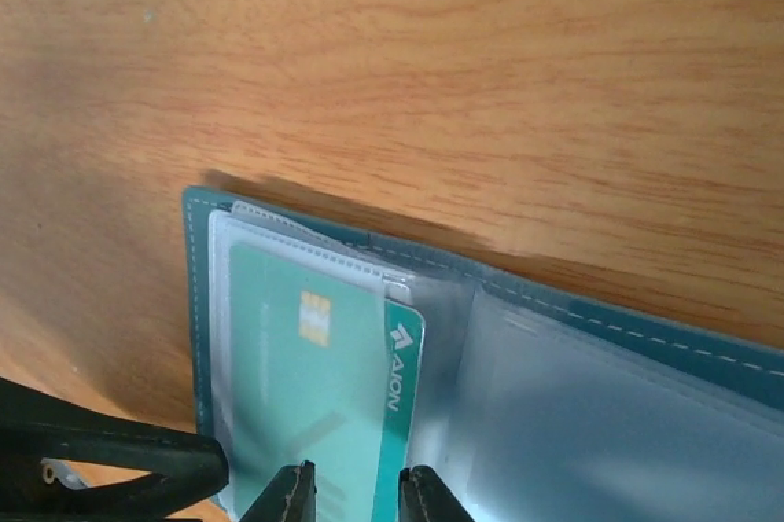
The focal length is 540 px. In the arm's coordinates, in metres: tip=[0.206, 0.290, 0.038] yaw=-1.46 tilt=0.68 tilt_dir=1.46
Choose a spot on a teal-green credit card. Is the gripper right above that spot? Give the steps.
Teal-green credit card: at (324, 357)
Where the gripper would land: (406, 454)
Error right in the image ≈ -0.021 m
Error up in the image ≈ 0.015 m
Image right, in the arm's axes = (cos(yaw), sin(yaw)) = (cos(-1.46), sin(-1.46)) = (0.111, -0.994)
Image up, in the arm's axes = (-sin(yaw), cos(yaw)) = (0.994, 0.111)
Move = error right × image right + error up × image up = -0.021 × (0.111, -0.994) + 0.015 × (0.994, 0.111) = (0.013, 0.023) m
Target = tip + move = (0.206, 0.290) + (0.013, 0.023) = (0.219, 0.313) m
Length of the move = √(0.013² + 0.023²) = 0.026 m
Lined up (within 0.02 m)? 0.026 ≥ 0.02, so no
